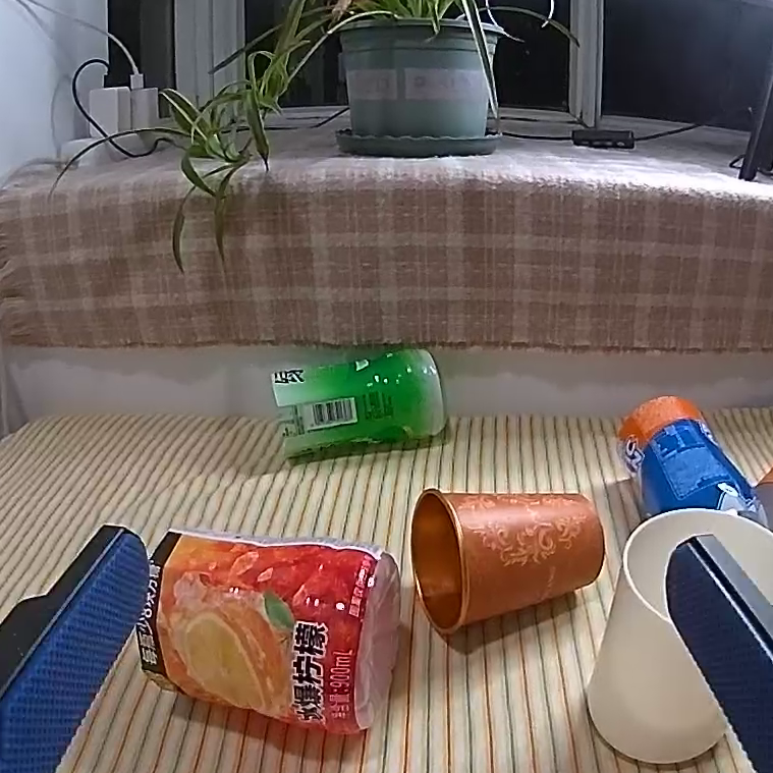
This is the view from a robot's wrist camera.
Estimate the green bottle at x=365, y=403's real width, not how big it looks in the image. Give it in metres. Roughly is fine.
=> 0.06 m
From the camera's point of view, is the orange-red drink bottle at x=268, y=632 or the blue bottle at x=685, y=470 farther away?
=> the blue bottle
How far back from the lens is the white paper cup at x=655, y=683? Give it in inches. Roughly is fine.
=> 8 in
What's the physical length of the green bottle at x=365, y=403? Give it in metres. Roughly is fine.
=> 0.12 m
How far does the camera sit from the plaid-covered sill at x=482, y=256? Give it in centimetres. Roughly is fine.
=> 45 cm
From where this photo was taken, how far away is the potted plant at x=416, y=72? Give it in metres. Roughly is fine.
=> 0.49 m
